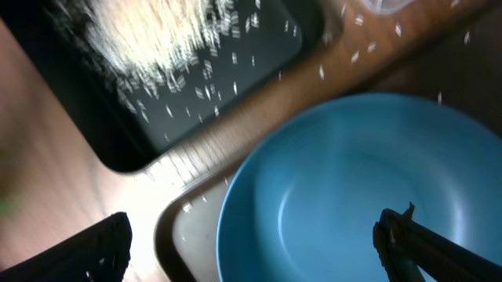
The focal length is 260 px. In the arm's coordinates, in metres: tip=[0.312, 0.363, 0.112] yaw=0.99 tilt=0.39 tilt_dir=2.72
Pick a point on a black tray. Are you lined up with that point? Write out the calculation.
Black tray: pixel (129, 141)
Going straight down, the gripper lands at: (258, 178)
Offset right in the image ≈ -0.110 m
Offset up in the image ≈ 0.029 m
Image right, in the arm's axes = (cos(yaw), sin(yaw)) = (cos(0.99), sin(0.99)) = (0.549, 0.836)
Image up, in the arm's axes = (-sin(yaw), cos(yaw)) = (-0.836, 0.549)
Move = offset right × image right + offset up × image up = -0.110 × (0.549, 0.836) + 0.029 × (-0.836, 0.549) = (-0.085, -0.076) m
Goal = tip + move = (0.312, 0.363) + (-0.085, -0.076) = (0.227, 0.287) m
Distance to move = √((-0.085)² + (-0.076)²) = 0.114 m
Lined up (within 0.02 m)? 0.114 ≥ 0.02, so no
